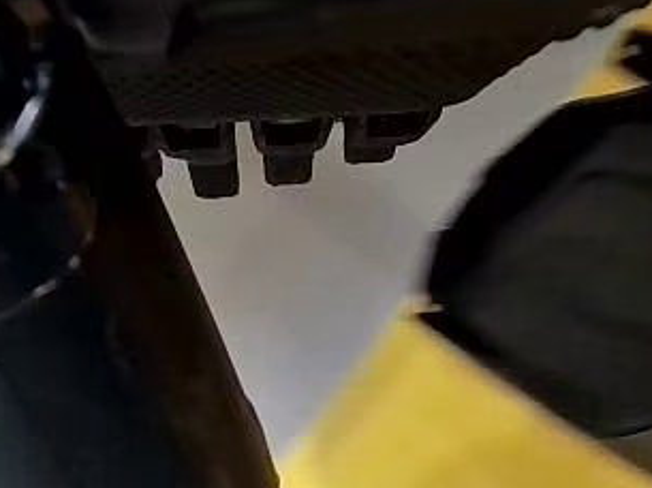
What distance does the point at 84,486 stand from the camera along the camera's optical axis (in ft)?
0.182

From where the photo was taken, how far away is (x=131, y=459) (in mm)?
57

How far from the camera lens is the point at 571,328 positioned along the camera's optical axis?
0.184m

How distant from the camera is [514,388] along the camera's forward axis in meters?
0.182

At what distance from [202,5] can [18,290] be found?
29 millimetres

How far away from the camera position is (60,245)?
0.050 meters

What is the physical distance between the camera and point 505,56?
75 mm

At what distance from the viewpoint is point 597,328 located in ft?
0.587

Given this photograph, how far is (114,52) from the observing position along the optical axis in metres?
0.062

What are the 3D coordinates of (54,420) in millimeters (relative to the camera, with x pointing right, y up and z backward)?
(-24, -15, -53)

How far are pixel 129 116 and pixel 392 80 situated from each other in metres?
0.031

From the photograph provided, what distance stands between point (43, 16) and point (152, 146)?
0.193 feet

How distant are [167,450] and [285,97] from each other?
0.138 feet

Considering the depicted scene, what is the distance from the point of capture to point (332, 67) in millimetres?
72

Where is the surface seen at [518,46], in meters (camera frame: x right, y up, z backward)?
(0.019, 0.019, -0.073)

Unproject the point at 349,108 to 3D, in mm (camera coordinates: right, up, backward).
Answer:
(2, 16, -82)
